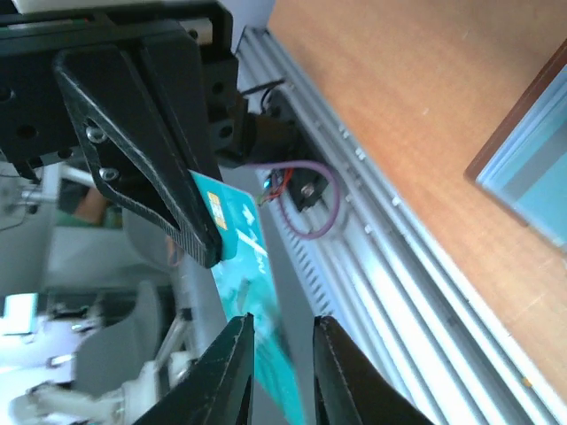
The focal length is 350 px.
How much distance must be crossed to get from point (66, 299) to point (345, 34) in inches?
135.90

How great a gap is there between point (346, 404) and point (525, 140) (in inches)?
8.67

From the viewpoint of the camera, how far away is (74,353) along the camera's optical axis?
1.375 meters

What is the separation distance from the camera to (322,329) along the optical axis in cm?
8.2

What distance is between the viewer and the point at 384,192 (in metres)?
0.331

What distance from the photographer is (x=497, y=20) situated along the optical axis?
245 mm

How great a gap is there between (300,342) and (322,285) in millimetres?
82

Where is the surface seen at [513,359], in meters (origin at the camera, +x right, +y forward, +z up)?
(0.149, 0.221, -0.096)

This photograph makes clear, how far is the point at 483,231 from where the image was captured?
24.2cm

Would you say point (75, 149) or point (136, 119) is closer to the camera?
point (136, 119)

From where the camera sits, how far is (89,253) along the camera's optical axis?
121.74 inches

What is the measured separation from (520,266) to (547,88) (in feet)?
0.362

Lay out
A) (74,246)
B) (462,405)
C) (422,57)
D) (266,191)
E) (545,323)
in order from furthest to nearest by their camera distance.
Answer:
(74,246), (266,191), (422,57), (462,405), (545,323)

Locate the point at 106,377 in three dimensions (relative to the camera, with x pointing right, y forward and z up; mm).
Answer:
(-663, 1313, -639)

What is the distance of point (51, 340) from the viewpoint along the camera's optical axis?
119.77 inches

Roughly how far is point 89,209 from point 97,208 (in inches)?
1.14

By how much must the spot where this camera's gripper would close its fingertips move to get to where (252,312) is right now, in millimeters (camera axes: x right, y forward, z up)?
(-9, 12, 2)

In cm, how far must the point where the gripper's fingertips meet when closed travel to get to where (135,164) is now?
7.0

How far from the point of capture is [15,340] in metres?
2.935

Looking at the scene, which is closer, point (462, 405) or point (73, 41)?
point (73, 41)

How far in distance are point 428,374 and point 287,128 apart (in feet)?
0.991

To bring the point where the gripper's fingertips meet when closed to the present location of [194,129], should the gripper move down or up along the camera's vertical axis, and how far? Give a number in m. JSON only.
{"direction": "up", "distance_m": 0.061}

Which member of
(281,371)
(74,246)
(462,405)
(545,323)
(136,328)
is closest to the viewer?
(281,371)

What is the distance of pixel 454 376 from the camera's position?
0.252m

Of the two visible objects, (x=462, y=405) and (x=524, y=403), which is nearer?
(x=524, y=403)

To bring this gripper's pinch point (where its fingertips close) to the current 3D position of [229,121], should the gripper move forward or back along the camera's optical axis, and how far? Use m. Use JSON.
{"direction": "forward", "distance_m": 0.083}

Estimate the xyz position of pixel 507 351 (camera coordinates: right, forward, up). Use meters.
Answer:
(0.147, 0.224, -0.092)
